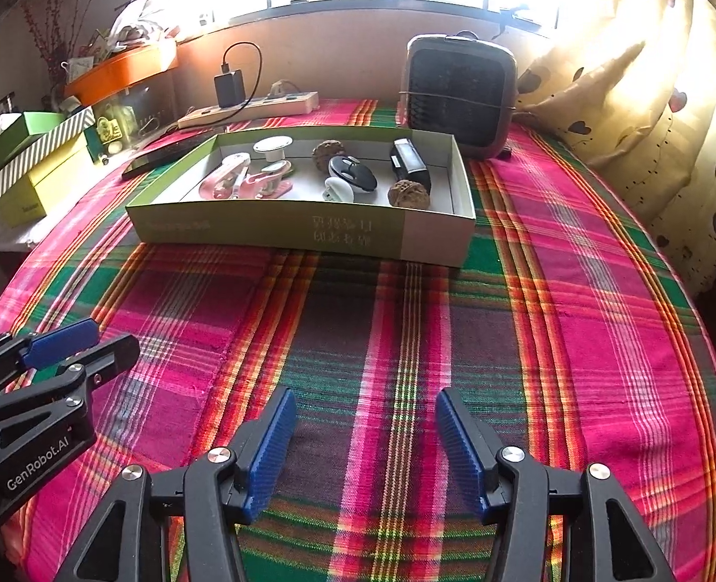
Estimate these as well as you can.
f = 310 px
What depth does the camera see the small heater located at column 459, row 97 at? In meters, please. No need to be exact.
0.25
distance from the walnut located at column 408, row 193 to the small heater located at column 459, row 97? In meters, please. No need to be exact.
0.16
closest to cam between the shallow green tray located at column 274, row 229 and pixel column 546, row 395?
pixel column 546, row 395
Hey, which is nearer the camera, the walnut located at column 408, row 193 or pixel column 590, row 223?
walnut located at column 408, row 193
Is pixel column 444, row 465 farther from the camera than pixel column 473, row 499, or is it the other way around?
pixel column 444, row 465
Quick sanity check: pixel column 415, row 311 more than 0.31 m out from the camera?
nope
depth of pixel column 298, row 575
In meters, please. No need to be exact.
0.07
